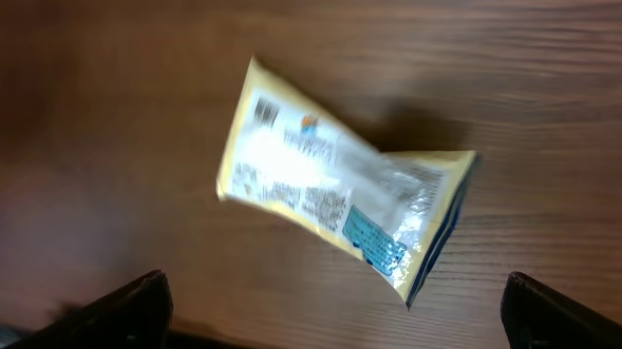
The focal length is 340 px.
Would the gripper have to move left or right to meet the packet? left
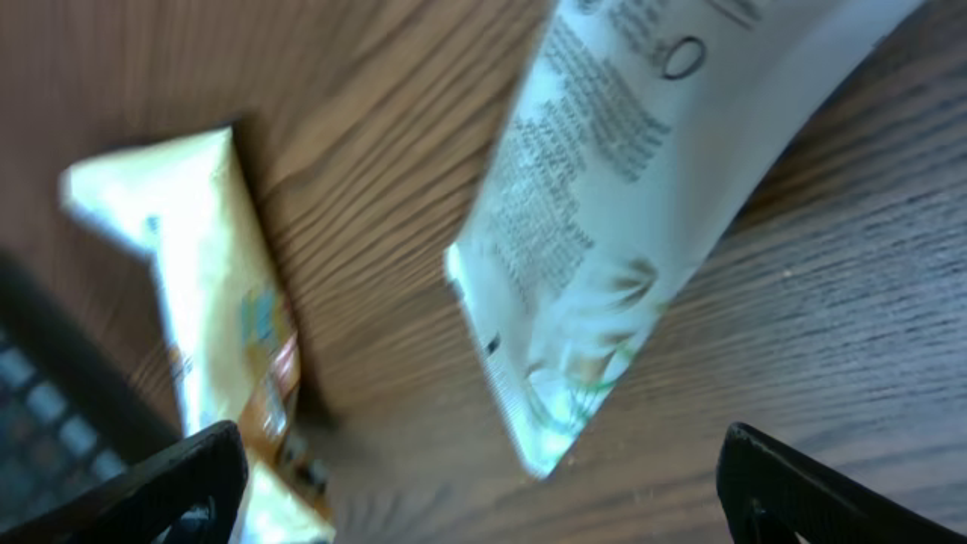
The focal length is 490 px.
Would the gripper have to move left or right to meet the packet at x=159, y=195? left
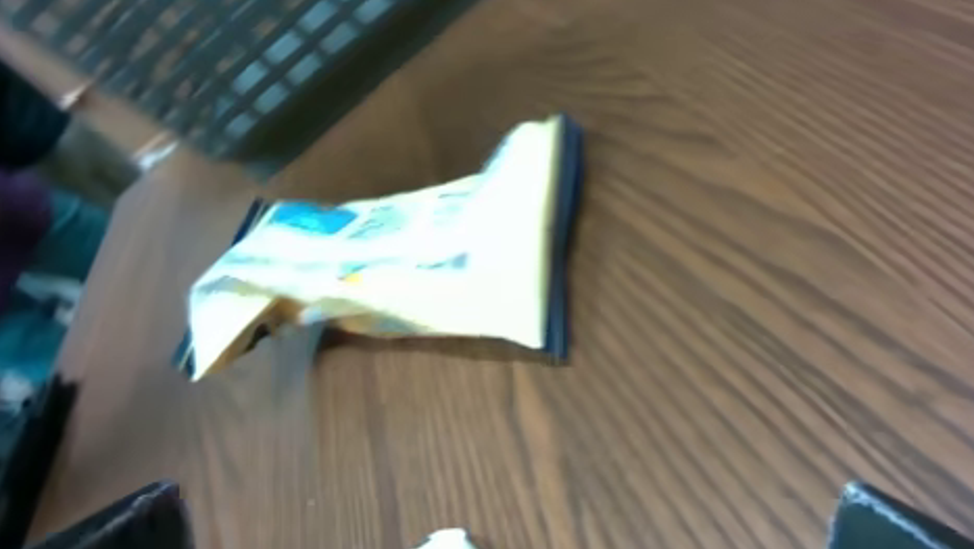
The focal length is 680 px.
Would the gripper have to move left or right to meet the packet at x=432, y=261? left
